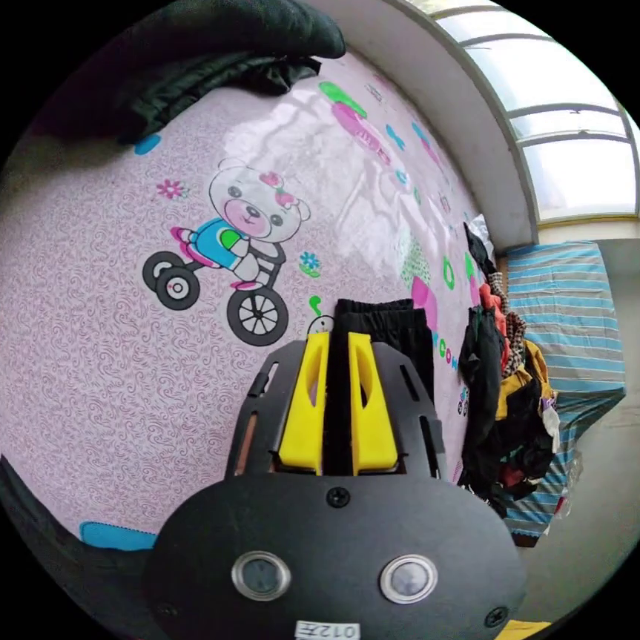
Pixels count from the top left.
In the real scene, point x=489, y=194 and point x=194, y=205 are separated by 1.980 meters, point to point.
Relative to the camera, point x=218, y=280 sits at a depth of 0.194 meters.
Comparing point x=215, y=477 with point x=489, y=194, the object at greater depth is point x=489, y=194.
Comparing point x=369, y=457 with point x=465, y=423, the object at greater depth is point x=465, y=423.
